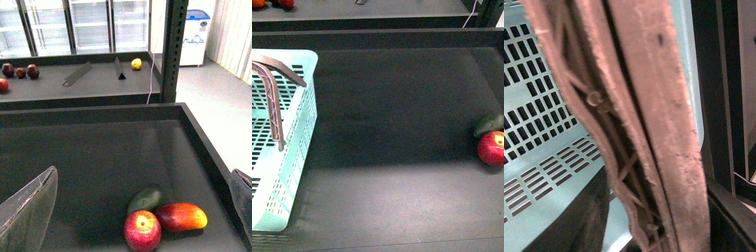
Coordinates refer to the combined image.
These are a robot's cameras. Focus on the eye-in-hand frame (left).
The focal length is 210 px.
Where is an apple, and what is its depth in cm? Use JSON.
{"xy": [142, 230], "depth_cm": 42.4}
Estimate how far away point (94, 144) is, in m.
0.764
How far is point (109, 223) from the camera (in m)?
0.504
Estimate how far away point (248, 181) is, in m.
0.088
